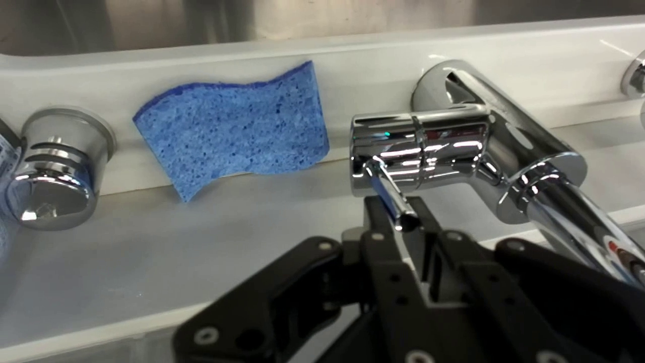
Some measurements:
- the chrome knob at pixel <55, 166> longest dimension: 6.9cm
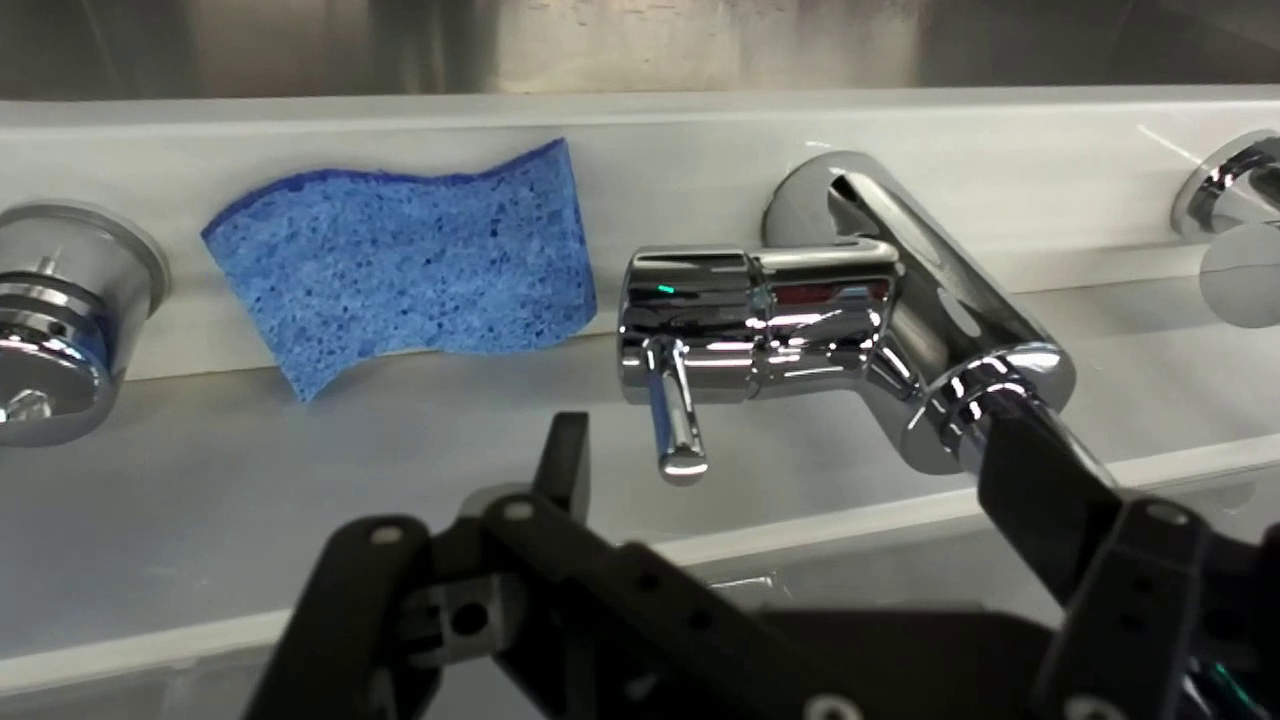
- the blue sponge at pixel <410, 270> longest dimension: 10.4cm
